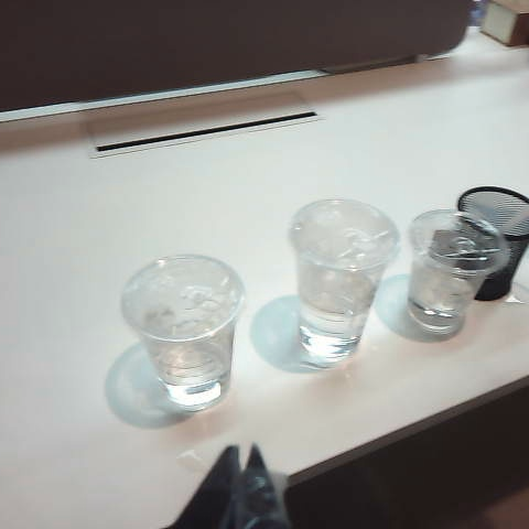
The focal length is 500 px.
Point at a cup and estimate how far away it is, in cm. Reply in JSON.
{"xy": [183, 302], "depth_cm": 39.5}
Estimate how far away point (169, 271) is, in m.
0.41
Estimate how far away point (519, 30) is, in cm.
115.0
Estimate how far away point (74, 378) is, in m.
0.48
